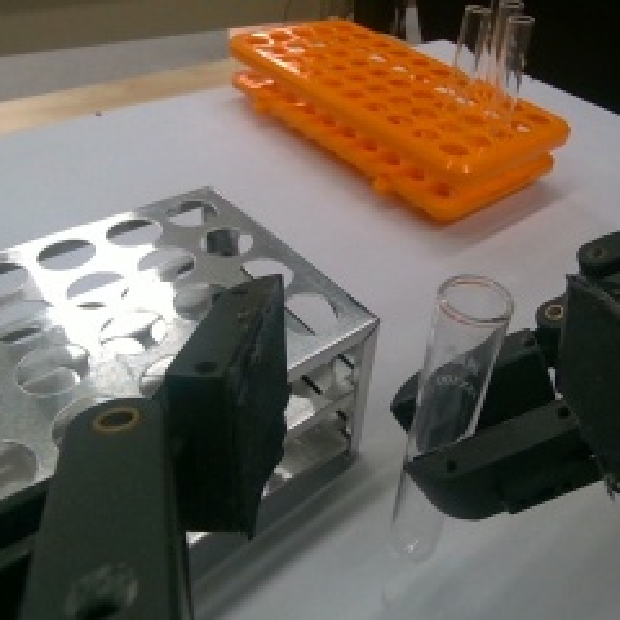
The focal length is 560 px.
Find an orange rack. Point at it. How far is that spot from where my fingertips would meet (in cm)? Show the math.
Where the fingertips would meet: pixel (416, 320), depth ≈ 11.2 cm
Orange rack: pixel (360, 94), depth ≈ 37.8 cm
Ahead = object depth - fingertip depth = 37.8 - 11.2 = 26.6 cm
Right of the fingertips ≈ -1.4 cm
Down from the fingertips ≈ -14.8 cm
Distance = √(ahead² + right² + down²) = √(26.6² + (-1.4)² + (-14.8)²) = 30.5 cm
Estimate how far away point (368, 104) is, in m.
0.365
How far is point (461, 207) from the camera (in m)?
0.343
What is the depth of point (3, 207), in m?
0.322
